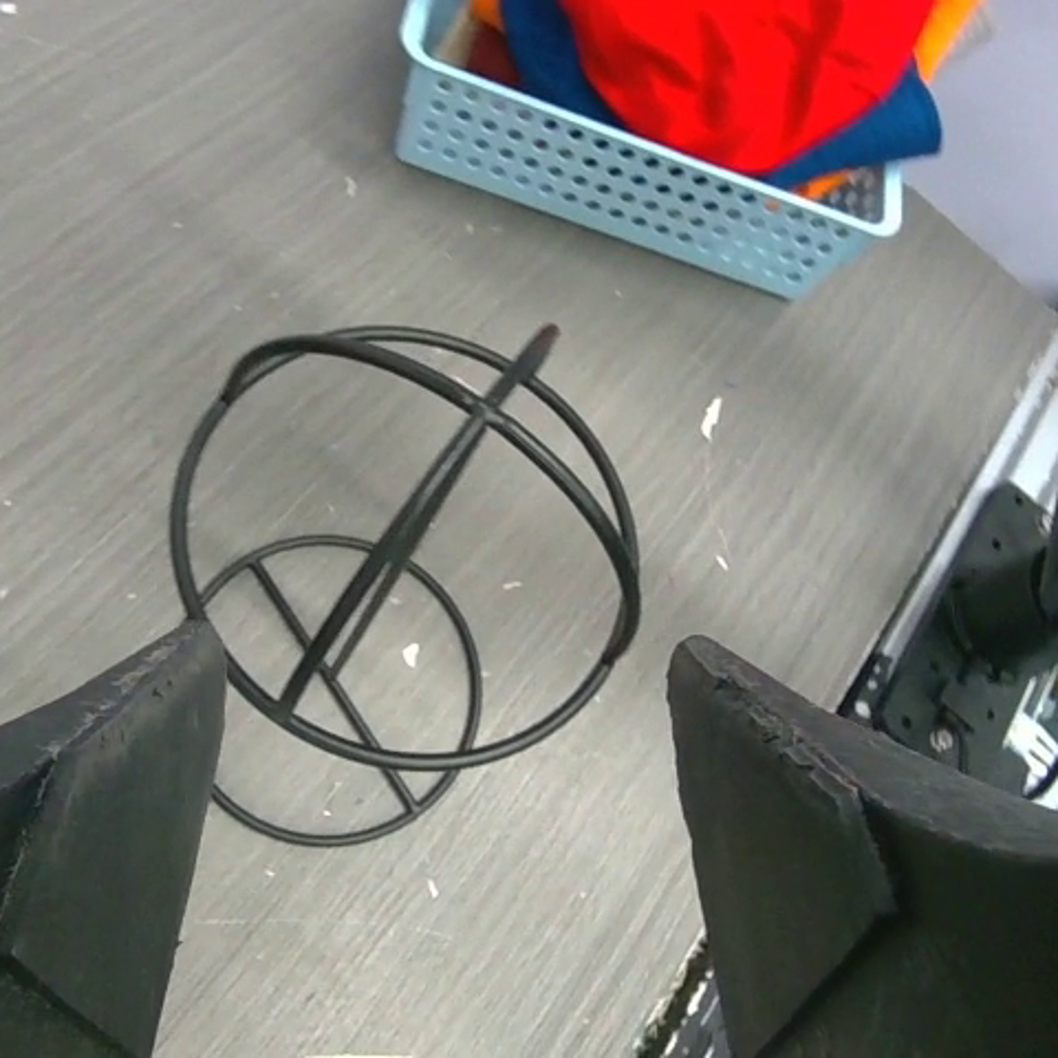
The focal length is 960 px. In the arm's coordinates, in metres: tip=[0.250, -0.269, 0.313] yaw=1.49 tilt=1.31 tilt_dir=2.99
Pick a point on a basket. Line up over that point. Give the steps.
Basket: pixel (499, 142)
Going straight down, the gripper lands at: (277, 849)
Error right in the picture ≈ 0.085 m
Error up in the picture ≈ 0.370 m
Picture right, in the arm's axes = (cos(yaw), sin(yaw)) = (cos(1.49), sin(1.49)) = (0.081, 0.997)
Picture up, in the arm's axes = (-sin(yaw), cos(yaw)) = (-0.997, 0.081)
Move = error right × picture right + error up × picture up = 0.085 × (0.081, 0.997) + 0.370 × (-0.997, 0.081) = (-0.362, 0.115) m
Target = tip + move = (0.250, -0.269) + (-0.362, 0.115) = (-0.112, -0.154) m
Distance to move = √((-0.362)² + 0.115²) = 0.380 m
Lined up before moving (within 0.02 m)? 0.380 ≥ 0.02, so no
